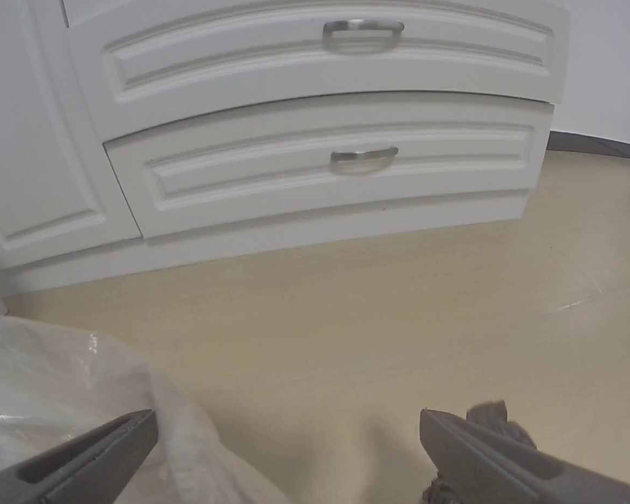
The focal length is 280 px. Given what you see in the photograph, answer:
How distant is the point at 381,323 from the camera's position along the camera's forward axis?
1.232 ft

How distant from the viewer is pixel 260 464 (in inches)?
9.01

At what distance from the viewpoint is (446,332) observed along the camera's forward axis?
354mm

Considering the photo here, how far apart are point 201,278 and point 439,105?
0.496m

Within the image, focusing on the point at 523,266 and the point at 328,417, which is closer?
the point at 328,417

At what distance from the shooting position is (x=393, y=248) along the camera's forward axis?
1.697ft

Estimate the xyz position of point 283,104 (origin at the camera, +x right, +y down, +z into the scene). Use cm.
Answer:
(-4.2, -21.0, 37.6)

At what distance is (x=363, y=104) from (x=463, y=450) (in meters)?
0.429

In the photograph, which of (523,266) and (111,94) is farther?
(523,266)

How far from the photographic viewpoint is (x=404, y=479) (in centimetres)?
21.1

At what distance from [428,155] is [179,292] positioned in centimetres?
48.8

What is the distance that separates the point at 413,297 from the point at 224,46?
437 mm

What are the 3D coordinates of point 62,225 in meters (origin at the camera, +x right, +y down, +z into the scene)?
(-0.475, -0.062, 0.409)

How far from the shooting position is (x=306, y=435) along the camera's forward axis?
25.4 cm

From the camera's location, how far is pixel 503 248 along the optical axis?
501 mm

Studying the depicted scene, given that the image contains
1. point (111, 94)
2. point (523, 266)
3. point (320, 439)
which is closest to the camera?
point (320, 439)

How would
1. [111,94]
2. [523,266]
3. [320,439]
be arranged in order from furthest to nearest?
1. [523,266]
2. [111,94]
3. [320,439]

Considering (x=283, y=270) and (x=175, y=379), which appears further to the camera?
(x=283, y=270)

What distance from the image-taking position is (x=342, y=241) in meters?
0.542

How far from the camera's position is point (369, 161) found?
17.79 inches

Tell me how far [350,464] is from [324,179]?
39.7 cm

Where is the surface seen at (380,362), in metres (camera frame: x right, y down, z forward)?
(0.082, 0.133, 0.324)

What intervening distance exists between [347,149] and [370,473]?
0.427 metres
